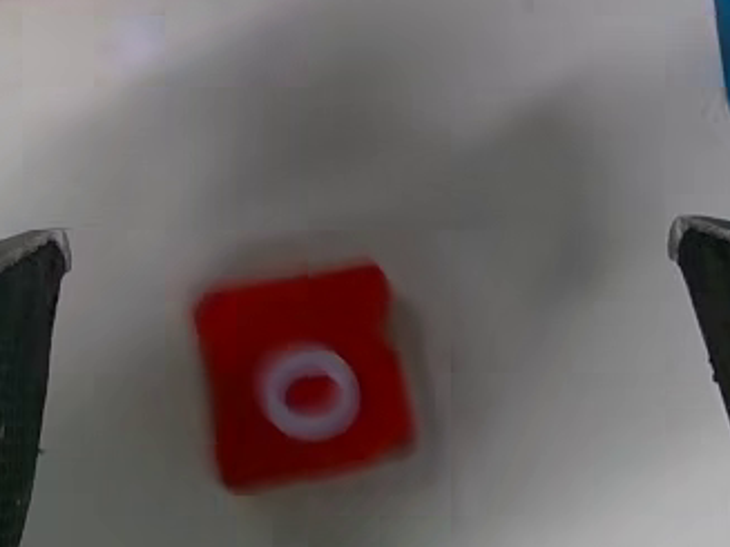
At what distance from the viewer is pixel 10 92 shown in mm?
148

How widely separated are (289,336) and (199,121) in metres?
0.043

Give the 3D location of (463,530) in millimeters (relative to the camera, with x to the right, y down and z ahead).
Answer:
(16, 43, 152)

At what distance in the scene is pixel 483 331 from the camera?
0.156 meters

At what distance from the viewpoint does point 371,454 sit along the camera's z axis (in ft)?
0.460

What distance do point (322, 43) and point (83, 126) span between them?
4.6cm

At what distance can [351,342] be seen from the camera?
0.142 m

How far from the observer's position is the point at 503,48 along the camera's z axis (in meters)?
0.164

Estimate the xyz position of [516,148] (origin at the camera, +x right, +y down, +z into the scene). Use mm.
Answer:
(28, -23, 163)

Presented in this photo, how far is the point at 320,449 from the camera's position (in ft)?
0.455

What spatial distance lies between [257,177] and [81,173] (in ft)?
0.102

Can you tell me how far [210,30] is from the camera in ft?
0.505

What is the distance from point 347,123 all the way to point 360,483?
6.2 centimetres

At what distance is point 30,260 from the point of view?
89 millimetres

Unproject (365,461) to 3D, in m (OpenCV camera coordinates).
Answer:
(0.000, 0.029, 0.140)

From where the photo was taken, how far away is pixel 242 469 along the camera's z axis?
5.37 inches

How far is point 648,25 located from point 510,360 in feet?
0.232
